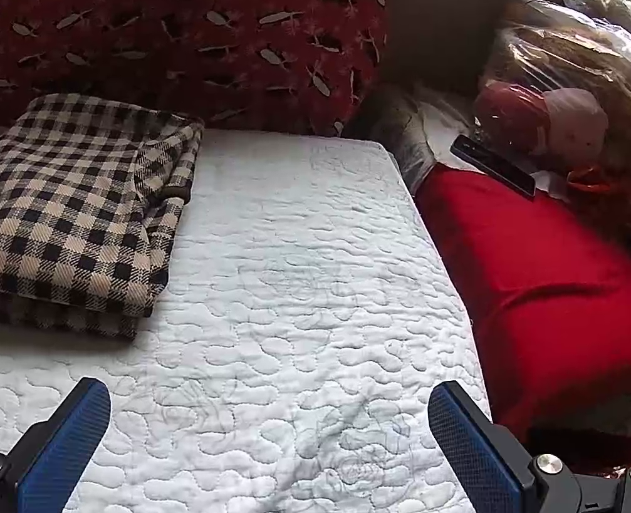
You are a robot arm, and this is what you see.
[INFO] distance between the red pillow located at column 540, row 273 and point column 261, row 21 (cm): 53.8
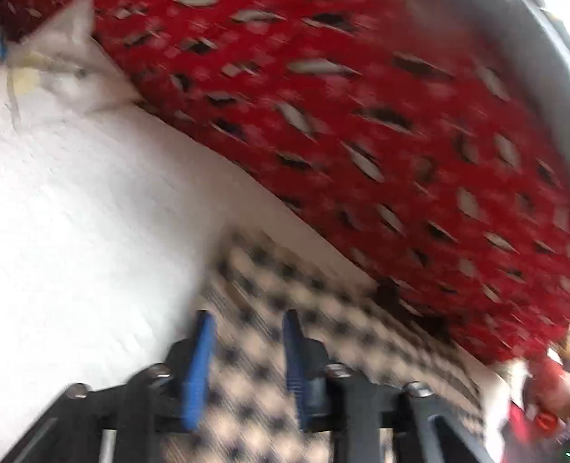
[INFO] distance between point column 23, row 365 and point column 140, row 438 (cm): 13.2
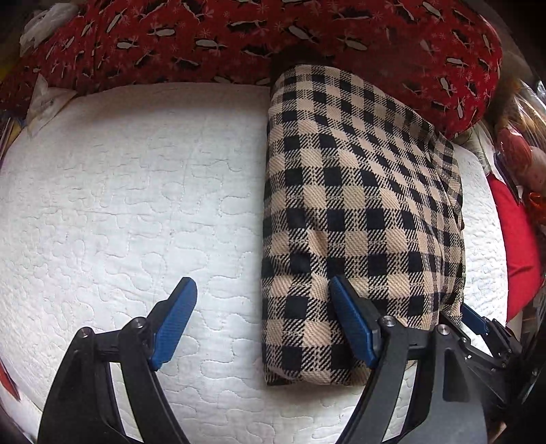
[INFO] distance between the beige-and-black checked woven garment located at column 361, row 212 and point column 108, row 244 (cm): 19.8
